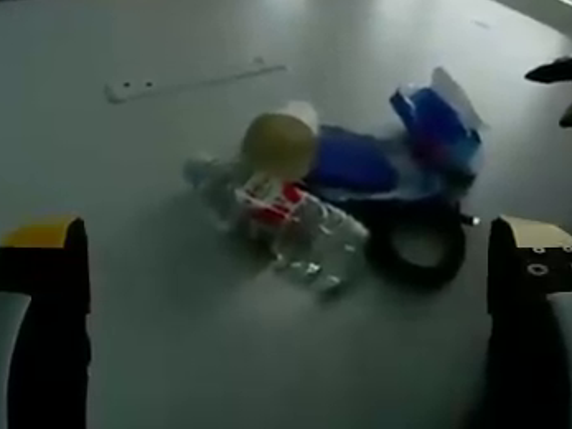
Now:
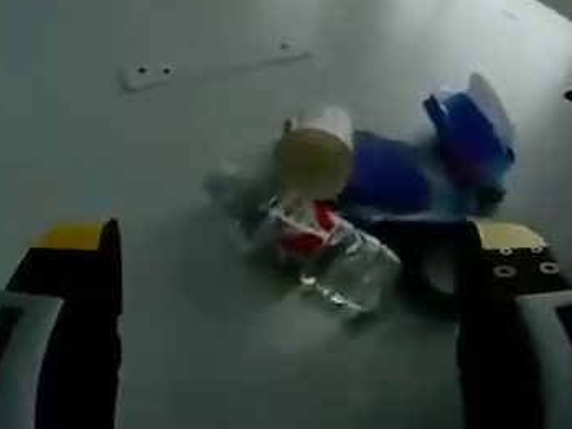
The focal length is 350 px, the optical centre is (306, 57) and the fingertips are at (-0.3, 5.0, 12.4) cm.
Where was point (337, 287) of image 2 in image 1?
[309, 261]
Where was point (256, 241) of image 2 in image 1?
[230, 220]
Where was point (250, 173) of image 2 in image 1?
[224, 160]
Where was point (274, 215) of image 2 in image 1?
[242, 192]
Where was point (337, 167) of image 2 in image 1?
[301, 150]
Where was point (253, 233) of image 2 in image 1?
[226, 212]
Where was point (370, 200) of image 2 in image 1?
[338, 183]
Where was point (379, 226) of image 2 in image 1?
[348, 203]
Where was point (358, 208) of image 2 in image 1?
[326, 189]
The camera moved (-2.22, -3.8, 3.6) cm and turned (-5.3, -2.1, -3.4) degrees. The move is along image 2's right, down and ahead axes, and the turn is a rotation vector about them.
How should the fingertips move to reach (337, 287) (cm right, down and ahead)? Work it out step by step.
Same point in image 1: (309, 261)
Lens distortion: too large to triangulate
Depth ≈ 23.3 cm
Right of the camera ≈ 2.4 cm
Down from the camera ≈ 18.2 cm
From the fingertips = (right, down, depth) - fingertips = (2.4, 18.2, 23.3) - (-0.3, 5.0, 12.4) = (2.7, 13.2, 10.9) cm
Would closing now pinch that exact spot? no
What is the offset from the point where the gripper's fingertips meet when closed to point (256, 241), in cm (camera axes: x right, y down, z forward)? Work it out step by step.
Same point in image 1: (230, 220)
Lens distortion: too large to triangulate
Depth ≈ 26.8 cm
Right of the camera ≈ -4.3 cm
Down from the camera ≈ 15.7 cm
From the fingertips = (right, down, depth) - fingertips = (-4.3, 15.7, 26.8) - (-0.3, 5.0, 12.4) = (-4.0, 10.7, 14.4) cm
Would closing now pinch that exact spot? no
